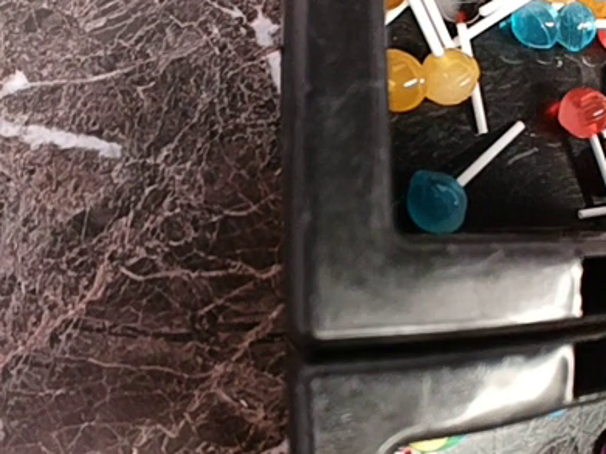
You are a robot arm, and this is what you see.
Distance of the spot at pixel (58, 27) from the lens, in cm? 14.6cm.
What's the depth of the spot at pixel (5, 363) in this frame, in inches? The camera is 5.5in from the spot at pixel (5, 363).
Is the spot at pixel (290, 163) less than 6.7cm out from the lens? yes
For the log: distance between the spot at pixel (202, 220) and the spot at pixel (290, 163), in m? 0.106m or so.
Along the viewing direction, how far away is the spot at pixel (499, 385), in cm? That's 5.1cm.
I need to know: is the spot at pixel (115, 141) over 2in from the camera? yes
